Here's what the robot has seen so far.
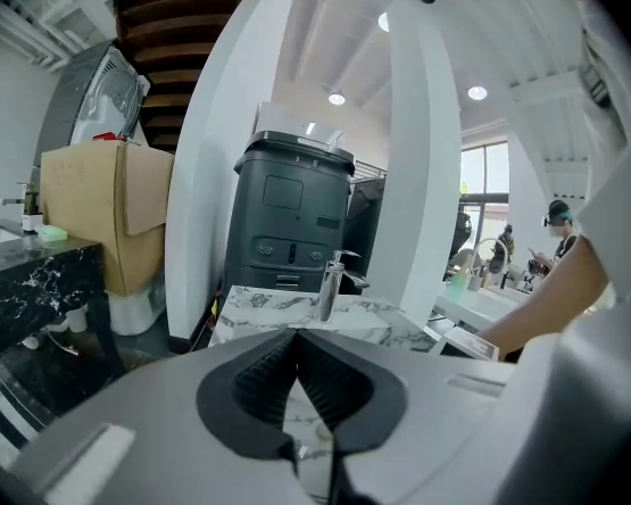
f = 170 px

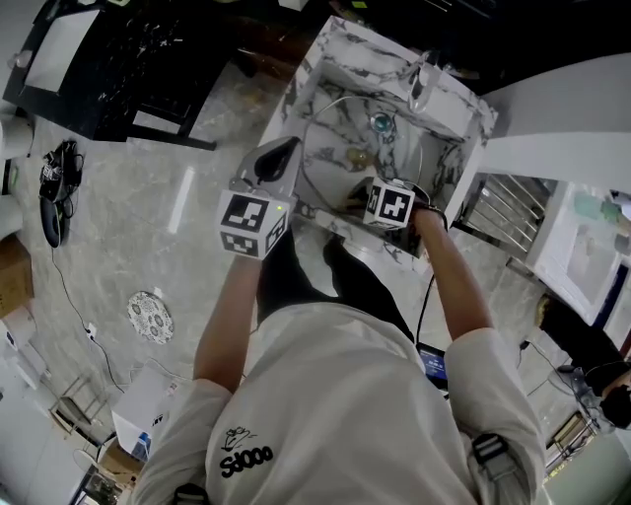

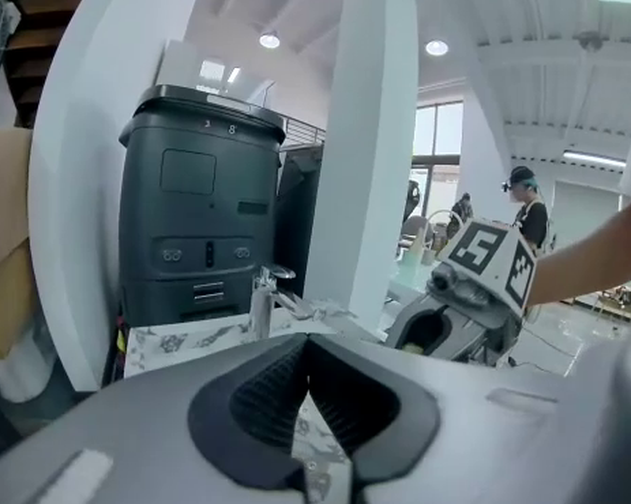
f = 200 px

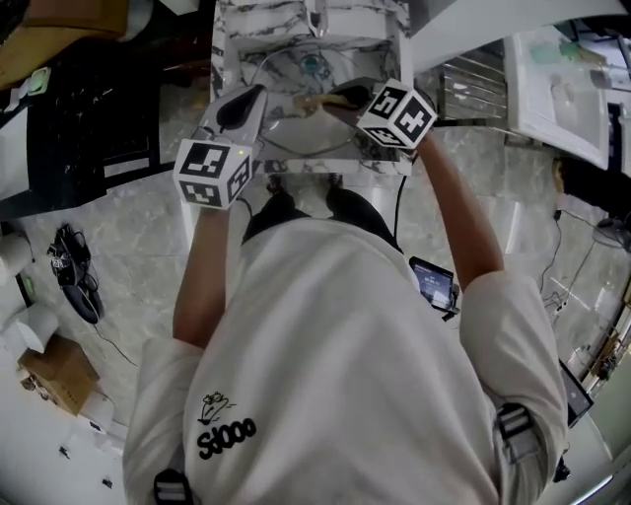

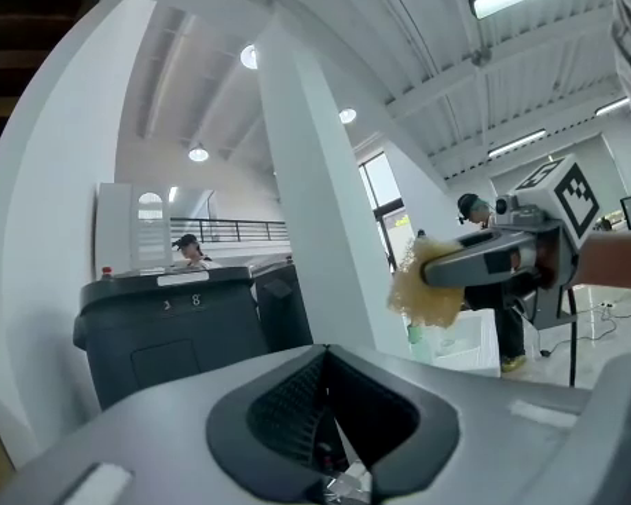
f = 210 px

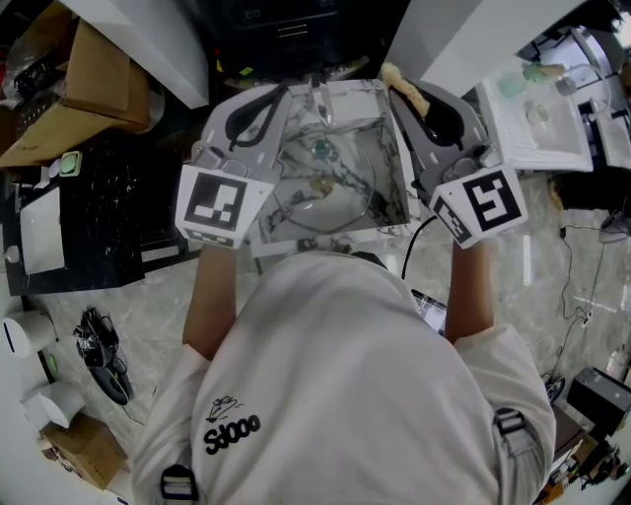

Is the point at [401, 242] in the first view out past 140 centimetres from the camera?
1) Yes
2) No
2)
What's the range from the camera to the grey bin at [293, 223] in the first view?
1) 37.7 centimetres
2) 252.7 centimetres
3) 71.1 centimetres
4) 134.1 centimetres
3)
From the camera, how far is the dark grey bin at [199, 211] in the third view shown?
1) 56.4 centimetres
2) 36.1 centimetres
1)
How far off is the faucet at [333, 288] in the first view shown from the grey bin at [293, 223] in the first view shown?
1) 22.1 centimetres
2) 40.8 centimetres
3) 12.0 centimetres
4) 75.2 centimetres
2)
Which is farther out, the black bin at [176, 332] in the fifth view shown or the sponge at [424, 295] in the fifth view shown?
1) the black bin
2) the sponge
1)
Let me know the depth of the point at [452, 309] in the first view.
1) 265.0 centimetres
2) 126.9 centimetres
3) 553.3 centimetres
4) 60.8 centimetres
4)
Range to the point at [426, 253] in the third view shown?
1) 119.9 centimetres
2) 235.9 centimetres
1)
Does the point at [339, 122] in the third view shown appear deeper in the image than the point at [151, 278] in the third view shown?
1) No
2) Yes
2)
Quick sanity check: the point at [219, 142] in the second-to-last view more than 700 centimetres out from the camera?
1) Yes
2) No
2)
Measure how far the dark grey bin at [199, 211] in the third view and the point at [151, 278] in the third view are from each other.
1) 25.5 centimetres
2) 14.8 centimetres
1)
